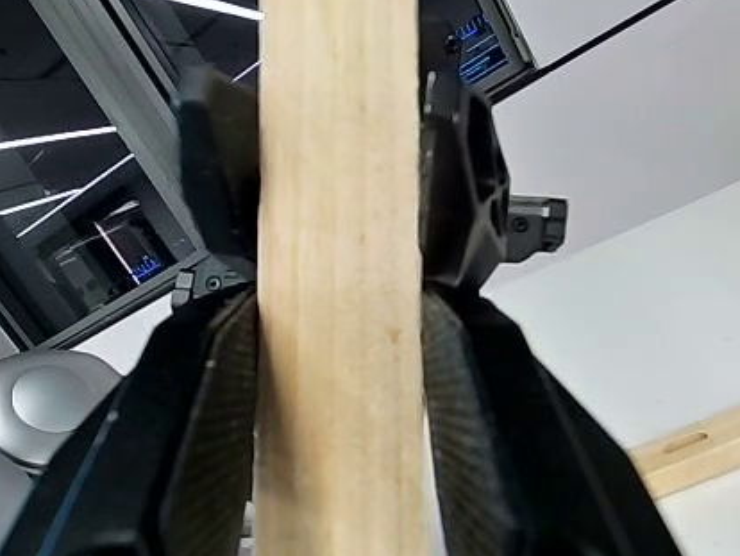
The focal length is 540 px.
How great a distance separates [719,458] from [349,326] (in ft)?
1.256

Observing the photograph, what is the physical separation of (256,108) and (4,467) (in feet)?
0.819

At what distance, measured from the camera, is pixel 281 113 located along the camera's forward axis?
3.69 inches

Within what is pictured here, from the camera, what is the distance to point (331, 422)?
8.9cm

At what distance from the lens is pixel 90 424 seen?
6.6 cm

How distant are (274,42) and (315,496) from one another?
3.07 inches

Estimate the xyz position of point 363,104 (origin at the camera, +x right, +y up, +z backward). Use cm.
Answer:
(-0.1, 3.0, -9.4)

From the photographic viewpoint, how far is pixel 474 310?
0.080m

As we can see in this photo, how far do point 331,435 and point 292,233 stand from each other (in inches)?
1.34

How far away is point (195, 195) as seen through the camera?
0.298 feet

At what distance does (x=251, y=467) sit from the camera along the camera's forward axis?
88mm

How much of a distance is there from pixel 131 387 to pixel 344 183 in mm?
46

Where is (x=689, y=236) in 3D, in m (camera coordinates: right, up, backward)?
(0.391, 0.051, -0.676)

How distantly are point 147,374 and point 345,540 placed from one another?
4.4 cm

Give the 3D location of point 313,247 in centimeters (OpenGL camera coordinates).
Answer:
(-1.0, 0.5, -9.1)

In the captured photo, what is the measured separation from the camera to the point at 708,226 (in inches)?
26.54

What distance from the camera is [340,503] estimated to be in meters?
0.088

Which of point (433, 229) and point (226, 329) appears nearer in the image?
point (226, 329)

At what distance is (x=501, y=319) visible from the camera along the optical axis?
7.8 cm
